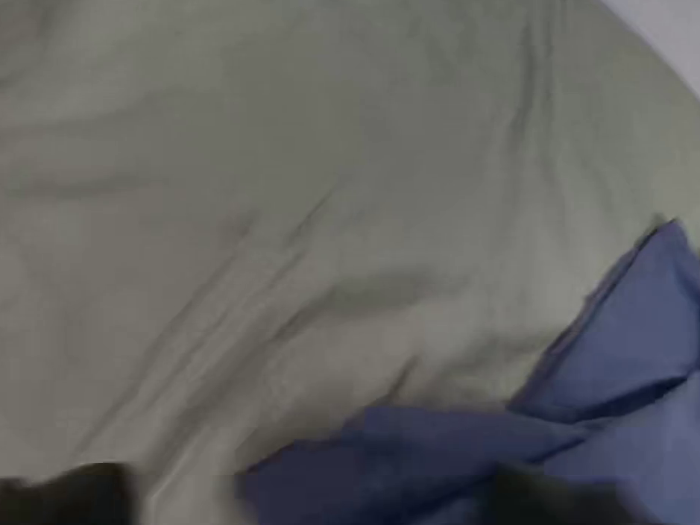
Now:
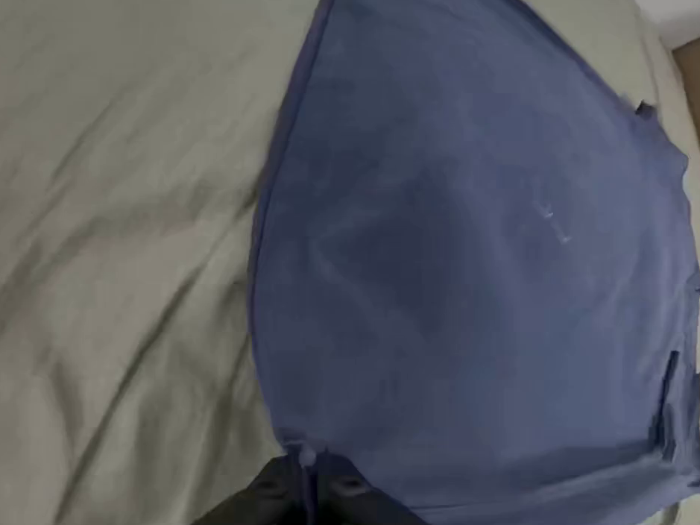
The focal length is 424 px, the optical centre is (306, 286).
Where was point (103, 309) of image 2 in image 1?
[338, 376]
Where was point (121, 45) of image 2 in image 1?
[341, 136]
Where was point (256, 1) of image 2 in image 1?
[442, 114]
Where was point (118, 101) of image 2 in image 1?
[346, 185]
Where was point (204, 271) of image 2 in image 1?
[427, 350]
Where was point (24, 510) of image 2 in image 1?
out of view
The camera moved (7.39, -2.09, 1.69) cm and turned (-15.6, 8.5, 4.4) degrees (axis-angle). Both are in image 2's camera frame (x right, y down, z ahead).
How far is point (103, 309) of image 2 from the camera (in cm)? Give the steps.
Match in image 1: (338, 376)
Lens distortion: too large to triangulate
Depth ≈ 16.7 cm
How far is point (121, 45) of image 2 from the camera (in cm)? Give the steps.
Match in image 1: (341, 136)
Lens distortion: too large to triangulate
Depth ≈ 18.2 cm
